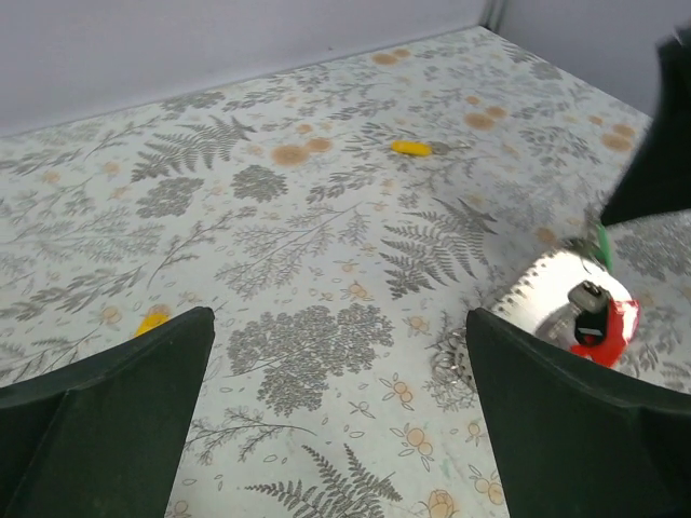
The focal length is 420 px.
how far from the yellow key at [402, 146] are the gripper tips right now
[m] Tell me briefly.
About 0.392 m from the yellow key at [402, 146].

